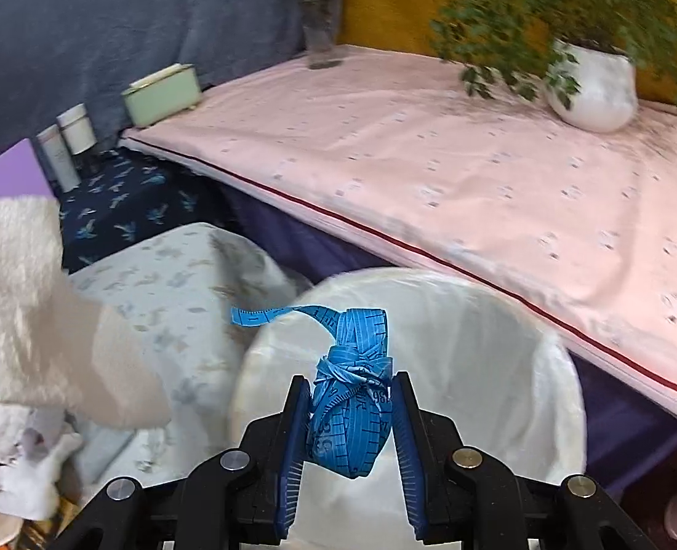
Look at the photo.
How far off is the point at <565, 21> from the point at <241, 247> (centimetres)? Return JSON.
Answer: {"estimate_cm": 64.8}
what's the gap in depth from the point at <157, 288> to the point at <238, 190>
Answer in centimetres. Return JSON.
Answer: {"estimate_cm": 11.7}
Let me know whether the point at <316, 110> is farther from the camera than 100 centimeters. Return JSON.
Answer: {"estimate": false}
distance the point at <61, 149> and the point at <157, 288>
Answer in centimetres. Return JSON.
Answer: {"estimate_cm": 76.1}
Estimate the distance between the camera and the point at <241, 247>. Answer in centimetres. Return JSON.
Answer: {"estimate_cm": 52.9}
